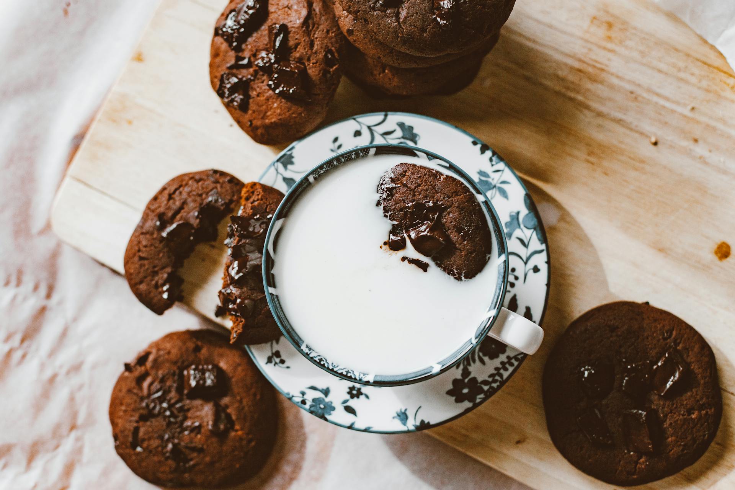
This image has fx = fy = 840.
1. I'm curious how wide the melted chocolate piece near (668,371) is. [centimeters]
1.3cm
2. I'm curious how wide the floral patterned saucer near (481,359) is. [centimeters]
14.7cm
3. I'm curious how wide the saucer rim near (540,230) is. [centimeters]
14.8cm
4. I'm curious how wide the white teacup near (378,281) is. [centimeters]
9.9cm
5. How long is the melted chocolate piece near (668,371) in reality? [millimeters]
22mm
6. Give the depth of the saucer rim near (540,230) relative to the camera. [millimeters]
390mm
